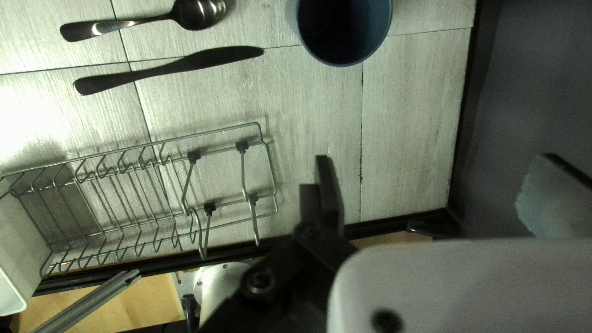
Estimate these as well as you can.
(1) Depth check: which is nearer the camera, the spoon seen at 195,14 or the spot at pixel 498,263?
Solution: the spot at pixel 498,263
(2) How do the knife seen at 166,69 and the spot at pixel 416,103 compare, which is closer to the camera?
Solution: the knife seen at 166,69
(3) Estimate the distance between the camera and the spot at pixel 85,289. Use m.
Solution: 0.547 m
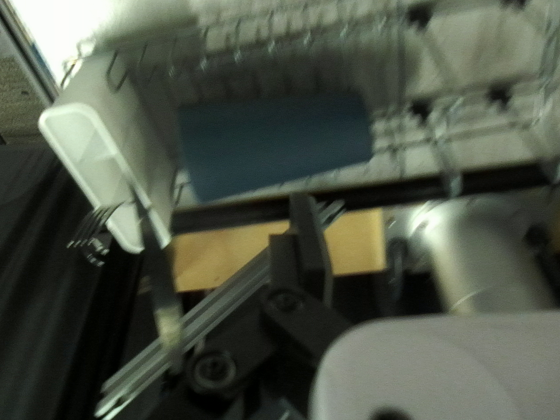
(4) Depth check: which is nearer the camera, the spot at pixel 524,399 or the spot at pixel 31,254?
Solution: the spot at pixel 524,399
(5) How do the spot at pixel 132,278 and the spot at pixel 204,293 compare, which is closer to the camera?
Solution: the spot at pixel 132,278
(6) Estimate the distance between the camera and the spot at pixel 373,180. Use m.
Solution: 0.497 m
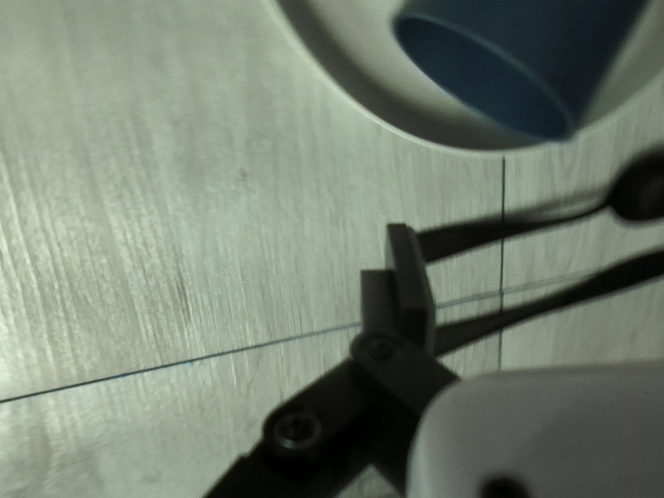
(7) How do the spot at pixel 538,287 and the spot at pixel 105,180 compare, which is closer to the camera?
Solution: the spot at pixel 105,180
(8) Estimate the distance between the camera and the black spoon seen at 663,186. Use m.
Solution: 0.310 m
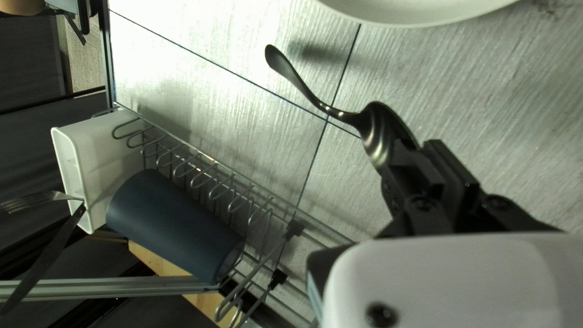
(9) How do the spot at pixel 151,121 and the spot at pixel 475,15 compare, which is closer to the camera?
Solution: the spot at pixel 475,15
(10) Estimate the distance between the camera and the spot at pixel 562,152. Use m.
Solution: 0.209 m
